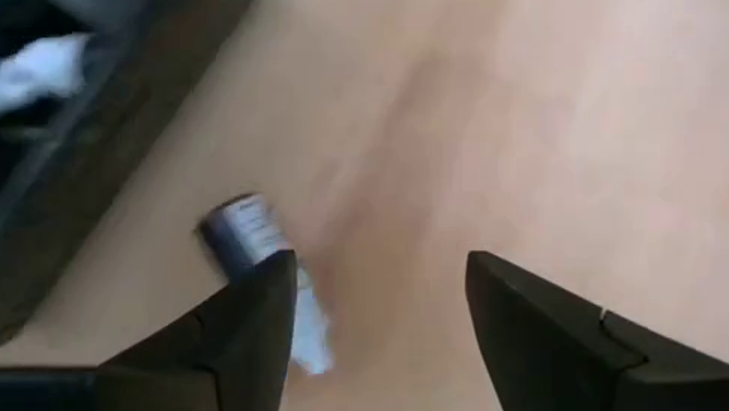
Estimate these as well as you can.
For this image, determine the depth of pixel (x=609, y=240). 5.3 inches
What's the 3D distance pixel (x=53, y=342) to pixel (x=47, y=68)? 3.1 inches
Could you work out the distance between pixel (x=609, y=240) and pixel (x=170, y=270)? 4.8 inches
Please tell me the depth of pixel (x=53, y=342) as seen from the camera. 5.4 inches
Pixel (x=84, y=135) is how far from pixel (x=404, y=149)? 3.2 inches
How far back from the lens is pixel (x=230, y=134)? 5.6 inches
